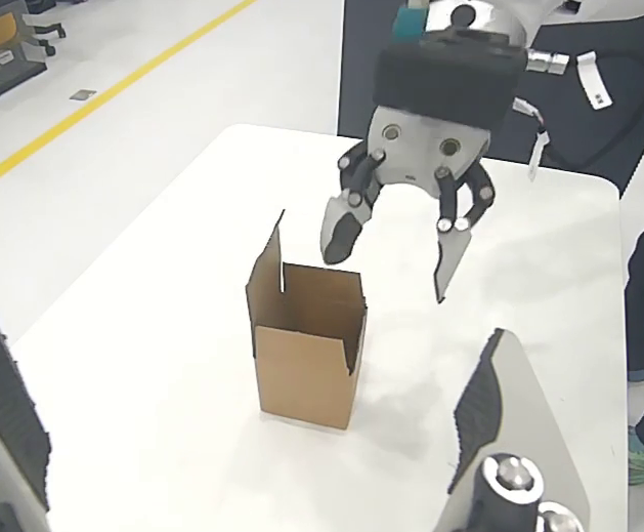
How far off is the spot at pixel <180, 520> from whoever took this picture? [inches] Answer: 14.7 in
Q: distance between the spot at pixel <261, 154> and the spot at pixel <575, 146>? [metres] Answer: 0.845 m
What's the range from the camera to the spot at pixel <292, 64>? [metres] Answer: 2.805 m
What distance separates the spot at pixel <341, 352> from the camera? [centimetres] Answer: 38.2 cm
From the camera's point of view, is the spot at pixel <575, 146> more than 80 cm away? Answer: yes
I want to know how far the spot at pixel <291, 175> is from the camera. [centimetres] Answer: 74.7 cm
